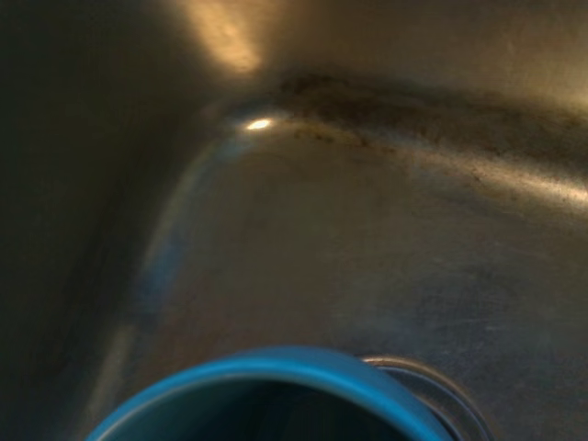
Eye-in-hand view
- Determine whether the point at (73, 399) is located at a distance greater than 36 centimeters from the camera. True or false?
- False
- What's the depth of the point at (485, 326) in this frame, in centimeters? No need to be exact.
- The depth is 20 centimeters.
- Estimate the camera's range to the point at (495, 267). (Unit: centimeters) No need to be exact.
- I'd estimate 21 centimeters.
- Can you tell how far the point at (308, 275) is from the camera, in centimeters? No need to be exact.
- That's 22 centimeters.
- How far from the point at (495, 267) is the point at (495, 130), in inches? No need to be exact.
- My estimate is 2 inches.
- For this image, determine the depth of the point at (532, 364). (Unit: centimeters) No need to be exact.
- Maybe 20 centimeters.
